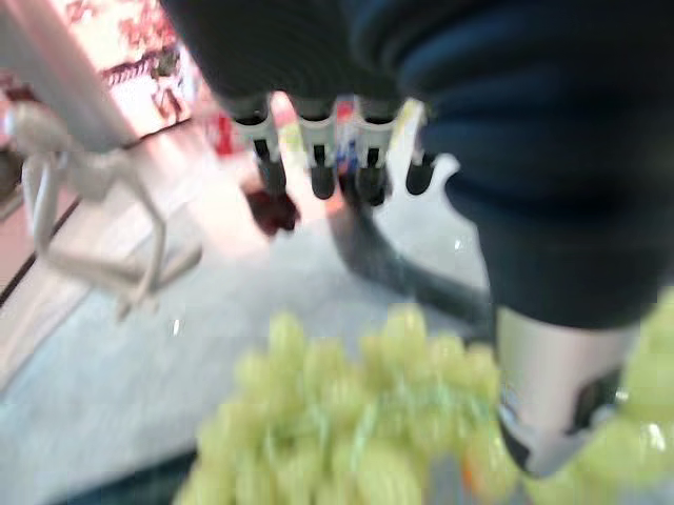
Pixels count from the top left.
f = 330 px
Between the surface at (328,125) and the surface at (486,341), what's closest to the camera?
The surface at (328,125)
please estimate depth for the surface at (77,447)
About 241 mm
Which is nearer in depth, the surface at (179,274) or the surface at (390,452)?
The surface at (390,452)
